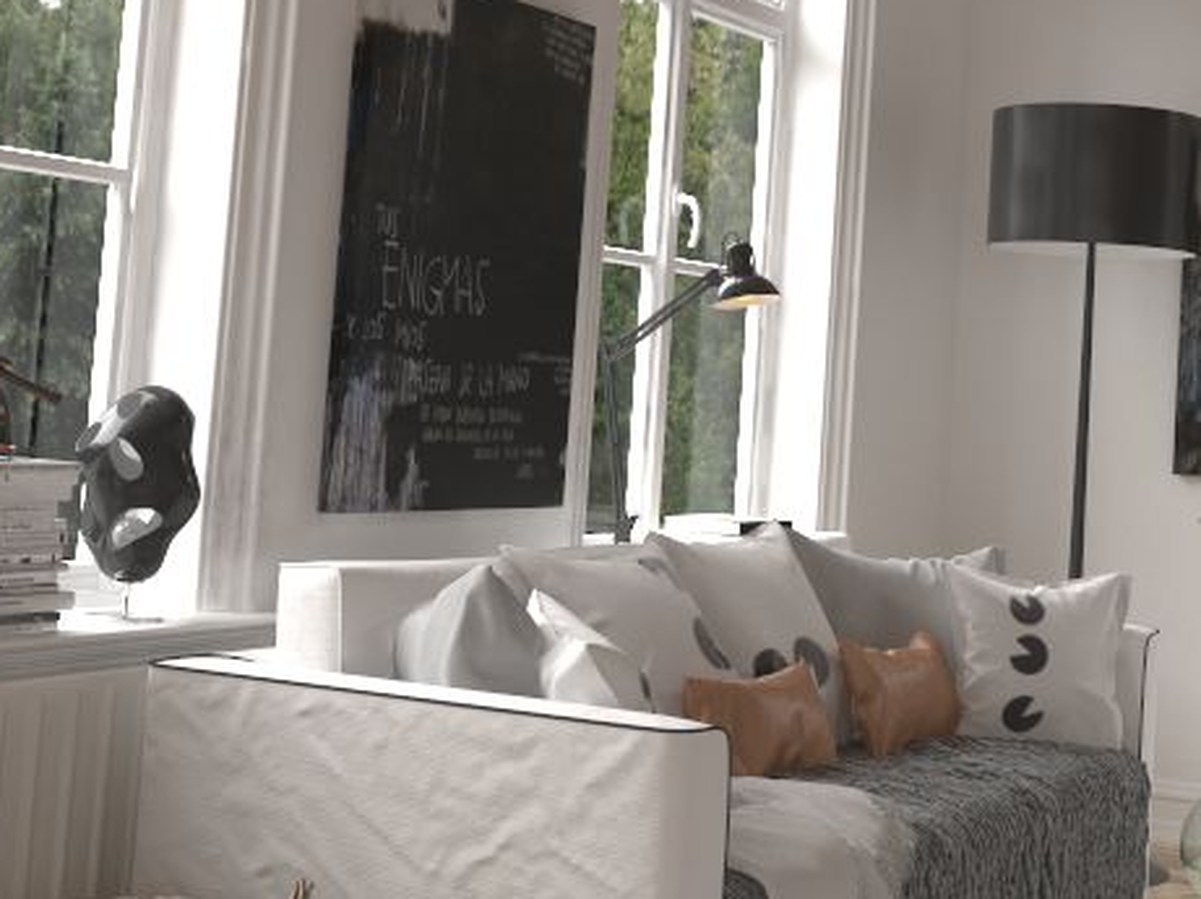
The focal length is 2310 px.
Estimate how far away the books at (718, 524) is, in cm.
508.2
